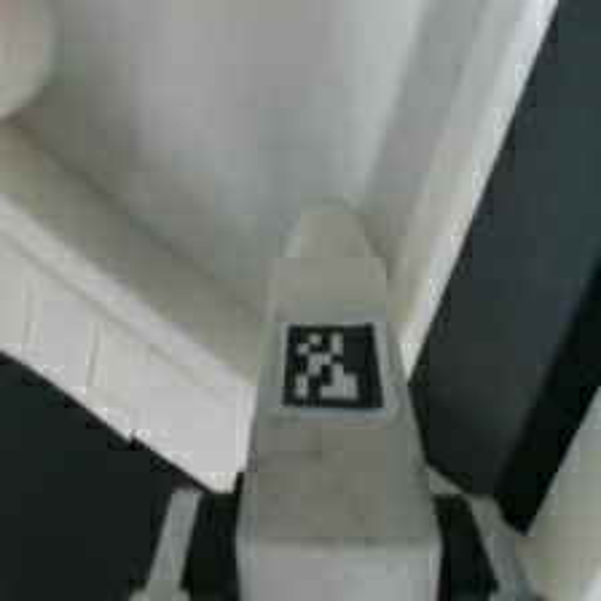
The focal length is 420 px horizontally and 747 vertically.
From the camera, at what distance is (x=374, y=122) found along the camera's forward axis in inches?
5.31

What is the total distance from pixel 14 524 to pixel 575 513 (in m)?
0.225

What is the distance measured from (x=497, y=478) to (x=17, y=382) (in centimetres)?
18.9

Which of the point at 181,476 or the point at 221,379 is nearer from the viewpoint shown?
the point at 221,379

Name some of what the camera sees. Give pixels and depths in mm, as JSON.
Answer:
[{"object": "leg", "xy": [20, 57], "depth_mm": 129}]

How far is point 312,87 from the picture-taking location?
133mm

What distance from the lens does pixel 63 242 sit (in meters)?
0.120

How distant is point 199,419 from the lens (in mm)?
132

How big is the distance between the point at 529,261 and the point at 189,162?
0.117 m

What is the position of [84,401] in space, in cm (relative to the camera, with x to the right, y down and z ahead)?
(-6.7, 1.8, 13.0)

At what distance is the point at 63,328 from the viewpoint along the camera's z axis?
0.125 metres

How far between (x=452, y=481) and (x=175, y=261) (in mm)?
116

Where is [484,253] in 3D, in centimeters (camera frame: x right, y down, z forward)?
(6.2, -0.8, 14.7)

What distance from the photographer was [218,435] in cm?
13.3

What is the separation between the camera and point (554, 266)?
14.7 centimetres

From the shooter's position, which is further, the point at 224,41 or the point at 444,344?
the point at 444,344

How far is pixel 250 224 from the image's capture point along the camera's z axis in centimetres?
14.3
